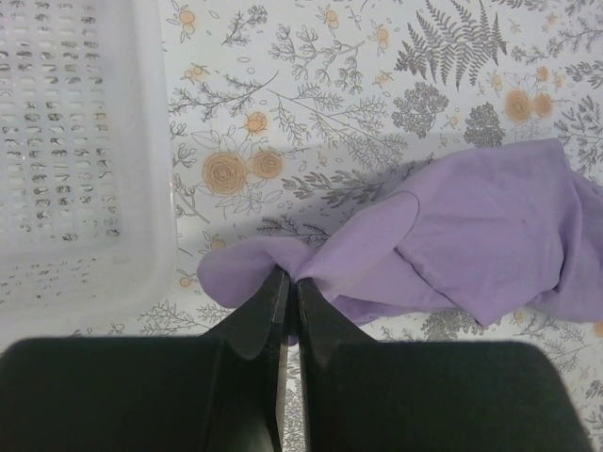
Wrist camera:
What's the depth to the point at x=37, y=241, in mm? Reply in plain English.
The depth is 289 millimetres.

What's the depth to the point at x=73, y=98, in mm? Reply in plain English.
The depth is 293 millimetres.

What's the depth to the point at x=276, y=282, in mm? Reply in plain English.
The depth is 121 millimetres.

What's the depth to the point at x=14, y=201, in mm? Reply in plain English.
The depth is 283 millimetres.

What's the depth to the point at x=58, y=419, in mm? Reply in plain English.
The depth is 29 millimetres.

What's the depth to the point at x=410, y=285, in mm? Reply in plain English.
The depth is 334 millimetres.

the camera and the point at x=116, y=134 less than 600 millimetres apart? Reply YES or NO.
YES

